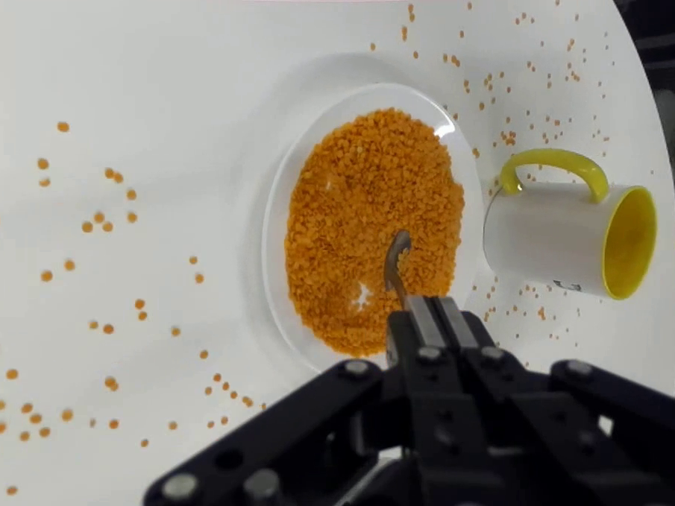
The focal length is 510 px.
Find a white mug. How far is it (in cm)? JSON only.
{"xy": [567, 235], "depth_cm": 35.2}
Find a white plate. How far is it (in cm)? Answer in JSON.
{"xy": [382, 95], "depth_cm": 30.4}
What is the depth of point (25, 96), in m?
0.207
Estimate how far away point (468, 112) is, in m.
0.375
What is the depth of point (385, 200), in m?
0.321
